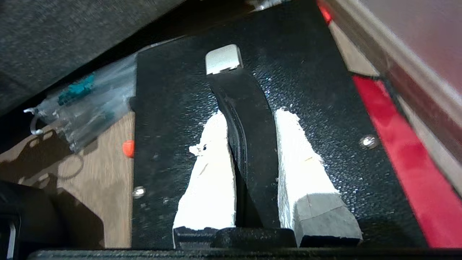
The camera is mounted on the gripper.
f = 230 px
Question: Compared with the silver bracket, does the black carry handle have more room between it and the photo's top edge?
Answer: yes

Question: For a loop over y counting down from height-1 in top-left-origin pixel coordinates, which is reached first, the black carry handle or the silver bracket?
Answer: the black carry handle

